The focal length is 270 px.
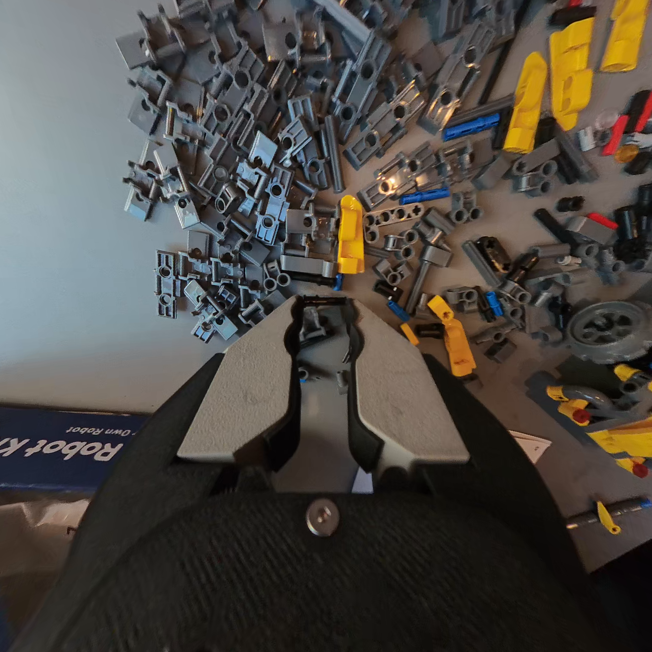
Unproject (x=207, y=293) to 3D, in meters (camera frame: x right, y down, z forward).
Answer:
(-0.064, -0.018, 0.149)

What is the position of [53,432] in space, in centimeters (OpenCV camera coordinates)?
(-16.6, 6.4, 16.6)

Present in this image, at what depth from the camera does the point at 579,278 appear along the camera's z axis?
13.5cm

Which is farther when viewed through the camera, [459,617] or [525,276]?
[525,276]

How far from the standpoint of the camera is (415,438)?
2.66 inches

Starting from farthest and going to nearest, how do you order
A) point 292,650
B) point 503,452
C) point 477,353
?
point 477,353 > point 503,452 > point 292,650

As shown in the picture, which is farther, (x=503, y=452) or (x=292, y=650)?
(x=503, y=452)

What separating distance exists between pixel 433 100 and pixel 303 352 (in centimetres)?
14.4

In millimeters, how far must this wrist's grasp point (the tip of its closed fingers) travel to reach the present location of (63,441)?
175

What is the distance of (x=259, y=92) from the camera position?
11.5cm

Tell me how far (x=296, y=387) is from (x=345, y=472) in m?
0.158

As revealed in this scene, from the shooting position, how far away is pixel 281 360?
0.092 metres

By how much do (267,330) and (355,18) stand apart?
12.8 centimetres

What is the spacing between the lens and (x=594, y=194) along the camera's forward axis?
0.143 m

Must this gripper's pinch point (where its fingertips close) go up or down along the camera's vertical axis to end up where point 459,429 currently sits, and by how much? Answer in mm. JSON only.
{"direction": "down", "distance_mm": 41}

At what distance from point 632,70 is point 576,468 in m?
0.244

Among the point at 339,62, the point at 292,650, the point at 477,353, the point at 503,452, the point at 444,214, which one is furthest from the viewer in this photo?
the point at 477,353

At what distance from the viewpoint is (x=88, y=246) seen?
0.497 ft

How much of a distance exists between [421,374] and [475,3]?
15.6cm

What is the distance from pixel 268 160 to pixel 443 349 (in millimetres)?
144

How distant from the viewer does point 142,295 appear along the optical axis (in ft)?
0.529

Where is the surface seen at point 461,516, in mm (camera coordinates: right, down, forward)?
(25, 35, 50)

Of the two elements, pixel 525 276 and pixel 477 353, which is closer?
pixel 525 276

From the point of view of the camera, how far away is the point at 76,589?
0.045m

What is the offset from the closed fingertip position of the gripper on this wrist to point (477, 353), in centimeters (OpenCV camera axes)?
(9.8, 3.3, 2.3)

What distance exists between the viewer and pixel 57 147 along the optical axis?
13.5cm

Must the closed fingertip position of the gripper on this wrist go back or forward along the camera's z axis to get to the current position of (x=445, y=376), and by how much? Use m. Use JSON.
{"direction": "back", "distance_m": 0.067}
